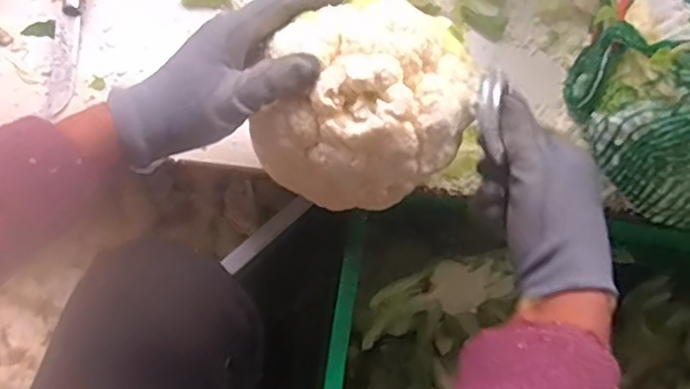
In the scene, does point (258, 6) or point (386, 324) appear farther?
point (386, 324)

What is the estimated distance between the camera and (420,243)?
2.260 feet

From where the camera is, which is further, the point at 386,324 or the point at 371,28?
the point at 386,324

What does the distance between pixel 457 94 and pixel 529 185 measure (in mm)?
74

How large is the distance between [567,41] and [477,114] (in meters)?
0.213

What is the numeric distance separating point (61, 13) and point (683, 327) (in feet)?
2.387

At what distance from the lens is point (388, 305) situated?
0.633m

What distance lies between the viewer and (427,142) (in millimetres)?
418

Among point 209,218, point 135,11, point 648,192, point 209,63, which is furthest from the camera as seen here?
point 209,218

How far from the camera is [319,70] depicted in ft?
1.272

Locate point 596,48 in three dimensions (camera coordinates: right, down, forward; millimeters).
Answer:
(179, -108, 498)

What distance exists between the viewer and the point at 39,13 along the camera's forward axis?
0.532 meters

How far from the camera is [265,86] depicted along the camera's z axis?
0.381m

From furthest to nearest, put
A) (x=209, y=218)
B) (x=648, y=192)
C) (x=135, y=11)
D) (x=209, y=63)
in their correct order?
(x=209, y=218)
(x=135, y=11)
(x=648, y=192)
(x=209, y=63)

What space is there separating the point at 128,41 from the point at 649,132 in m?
0.410

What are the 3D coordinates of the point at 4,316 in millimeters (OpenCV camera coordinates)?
(-321, 114, 576)

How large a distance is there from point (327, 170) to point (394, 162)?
1.69 inches

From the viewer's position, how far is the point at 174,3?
0.556m

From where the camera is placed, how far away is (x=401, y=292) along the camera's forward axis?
627 millimetres

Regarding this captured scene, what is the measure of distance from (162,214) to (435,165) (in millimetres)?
320

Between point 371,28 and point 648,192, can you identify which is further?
point 648,192

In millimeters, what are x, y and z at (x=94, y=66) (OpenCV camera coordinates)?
(-218, -111, 532)

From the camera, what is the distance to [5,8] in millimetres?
527
